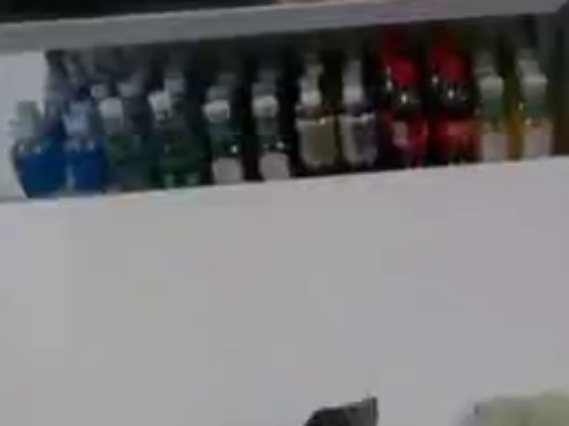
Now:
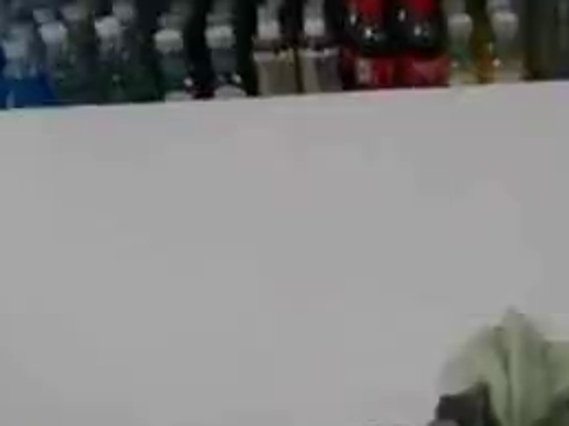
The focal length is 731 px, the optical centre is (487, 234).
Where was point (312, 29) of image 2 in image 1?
[350, 96]
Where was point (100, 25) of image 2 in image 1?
[153, 99]
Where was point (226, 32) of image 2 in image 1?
[270, 101]
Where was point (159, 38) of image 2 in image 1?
[208, 109]
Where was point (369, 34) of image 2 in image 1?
[405, 98]
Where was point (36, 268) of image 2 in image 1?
[138, 342]
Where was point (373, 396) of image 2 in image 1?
out of view
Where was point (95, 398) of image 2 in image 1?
out of view
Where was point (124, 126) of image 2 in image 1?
[202, 208]
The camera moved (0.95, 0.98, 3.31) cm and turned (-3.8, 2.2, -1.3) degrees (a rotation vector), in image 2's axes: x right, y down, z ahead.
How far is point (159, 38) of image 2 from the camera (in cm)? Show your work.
Match in image 1: (208, 109)
Lens distortion: small
Corrected for the turn = (208, 109) rotated by (3.8, -2.2, 1.3) degrees = (175, 49)
Parallax in x = 175 - 159 = 16 px
Pixels from centre = 175 - 487 = -312 px
Depth = (focal length * move right - pixels from centre * move ahead) / parallax = (731 * 0.95 - (-312) * 3.31) / 16 = (694.45 - (-1032.72)) / 16 = 1727.17 / 16 = 107.9 cm
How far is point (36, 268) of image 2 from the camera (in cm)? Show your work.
Match in image 1: (138, 342)
Lens distortion: small
Corrected for the turn = (138, 342) rotated by (3.8, -2.2, 1.3) degrees = (104, 286)
Parallax in x = 104 - 36 = 68 px
Pixels from centre = 104 - 487 = -383 px
Depth = (focal length * move right - pixels from centre * move ahead) / parallax = (731 * 0.95 - (-383) * 3.31) / 68 = (694.45 - (-1267.73)) / 68 = 1962.18 / 68 = 28.9 cm
